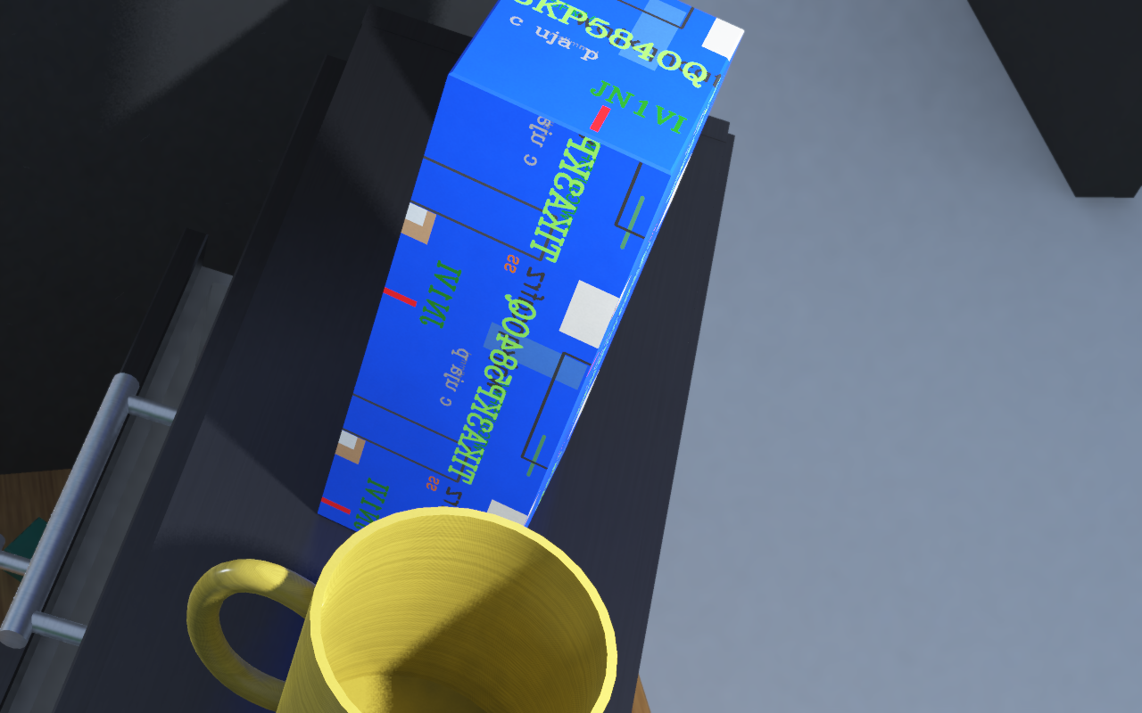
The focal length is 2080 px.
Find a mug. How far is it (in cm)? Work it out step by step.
Location: (424, 623)
Edge pixels: (187, 609), (606, 609)
Size in the image = 606 - 187 = 419 px
Real size ~ 12.7 cm
Distance = focal length * real size / size in the image = 2080 * 12.7 / 419 = 63.0 cm
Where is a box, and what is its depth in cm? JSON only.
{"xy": [522, 250], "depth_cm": 61.6}
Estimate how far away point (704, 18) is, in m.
0.629
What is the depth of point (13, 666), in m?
0.828
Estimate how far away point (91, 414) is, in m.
1.186
